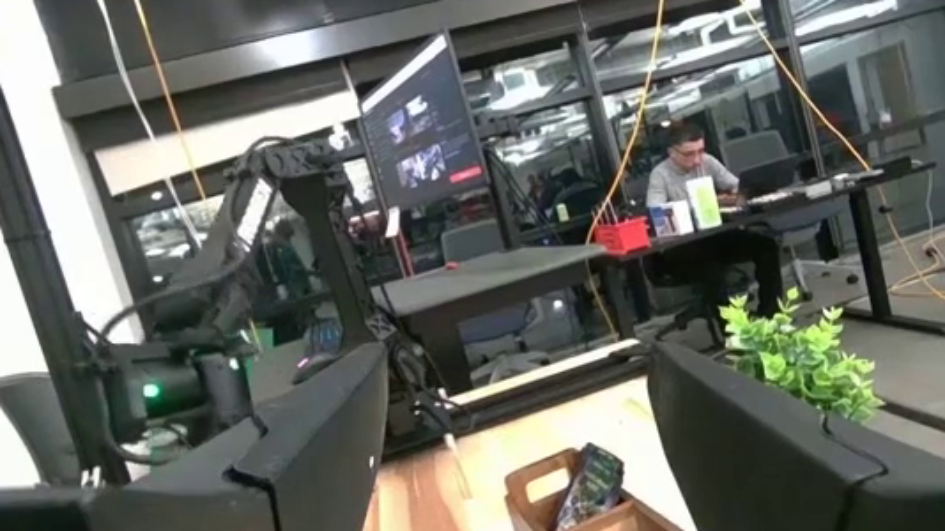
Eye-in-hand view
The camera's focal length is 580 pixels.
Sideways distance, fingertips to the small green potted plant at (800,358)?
Right: 19.3 cm.
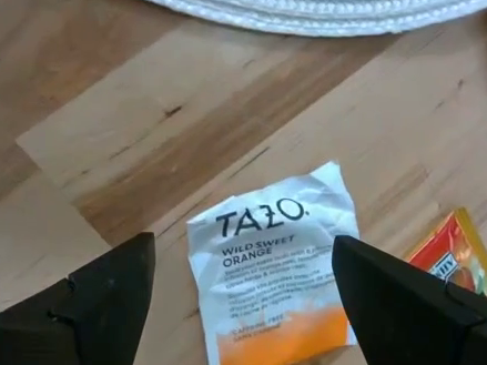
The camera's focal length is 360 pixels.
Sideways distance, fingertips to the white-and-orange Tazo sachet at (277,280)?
Right: 1.1 cm.
